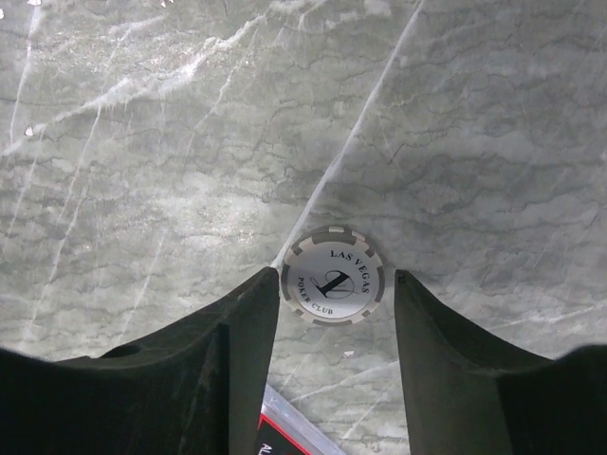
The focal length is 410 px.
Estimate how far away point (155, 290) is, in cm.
16.8
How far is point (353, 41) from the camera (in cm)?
13.5
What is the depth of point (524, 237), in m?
0.16
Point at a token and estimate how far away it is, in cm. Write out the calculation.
Location: (333, 272)
Edge pixels: (332, 227), (332, 325)
Size in pixels = 325 - 227 = 98 px
Physical size ≈ 3.7 cm
Distance = focal length × physical size / size in pixels = 410 × 3.7 / 98 = 15.5 cm
